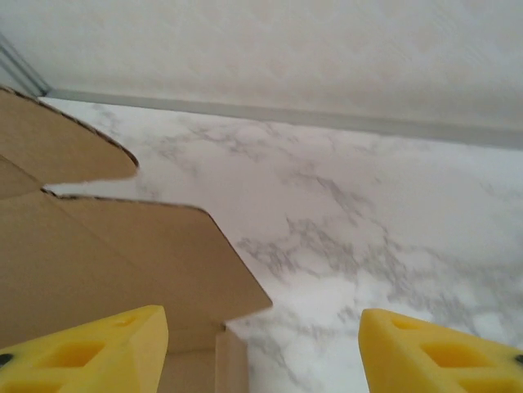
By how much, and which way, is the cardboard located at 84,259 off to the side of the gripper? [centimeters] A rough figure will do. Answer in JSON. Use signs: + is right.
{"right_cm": -8}
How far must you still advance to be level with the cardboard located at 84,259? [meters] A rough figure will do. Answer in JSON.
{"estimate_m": 0.04}
